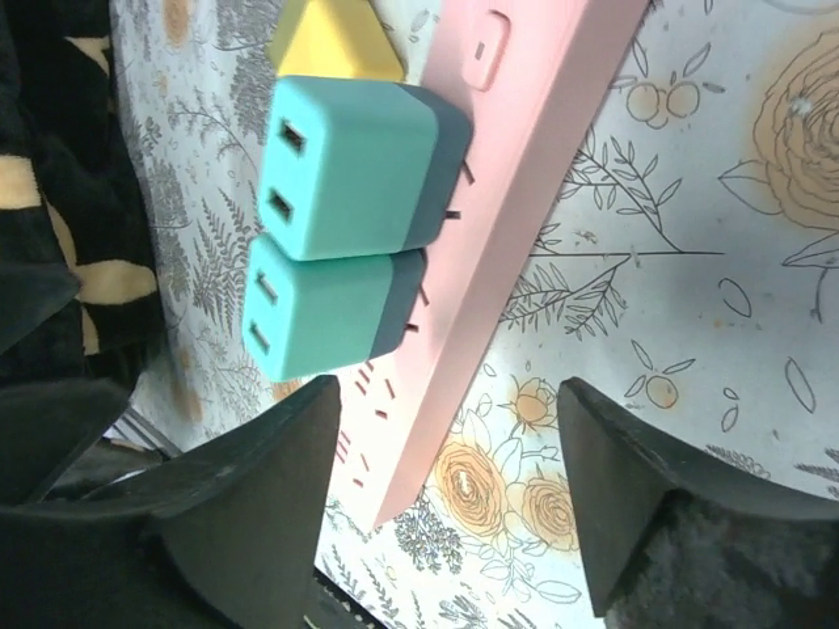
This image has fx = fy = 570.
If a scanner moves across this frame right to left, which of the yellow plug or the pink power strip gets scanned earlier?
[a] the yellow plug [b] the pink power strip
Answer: [b]
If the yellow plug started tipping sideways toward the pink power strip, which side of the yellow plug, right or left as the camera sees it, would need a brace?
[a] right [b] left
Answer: [a]
